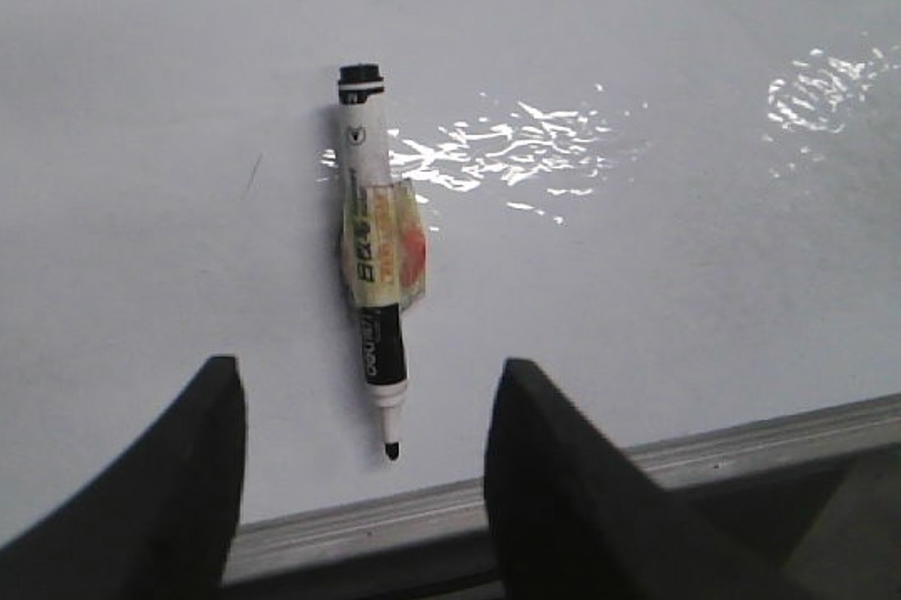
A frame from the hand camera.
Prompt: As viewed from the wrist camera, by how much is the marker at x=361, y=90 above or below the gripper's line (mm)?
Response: Up by 10 mm.

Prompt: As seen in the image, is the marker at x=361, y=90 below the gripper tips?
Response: No.

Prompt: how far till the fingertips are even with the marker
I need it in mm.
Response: 148 mm.

